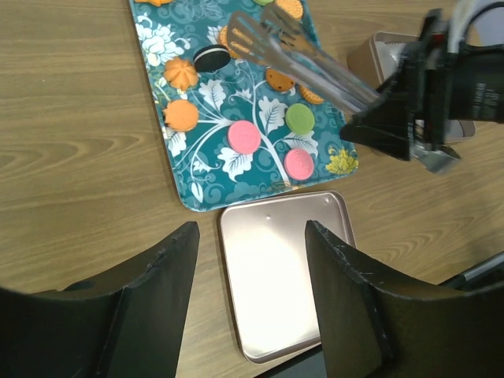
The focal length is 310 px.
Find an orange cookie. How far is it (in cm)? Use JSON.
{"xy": [181, 113], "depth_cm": 36.0}
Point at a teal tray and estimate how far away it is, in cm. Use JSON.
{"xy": [216, 177], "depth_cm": 37.5}
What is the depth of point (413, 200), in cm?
50.2
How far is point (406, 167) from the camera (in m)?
0.511
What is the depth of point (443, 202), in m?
0.528
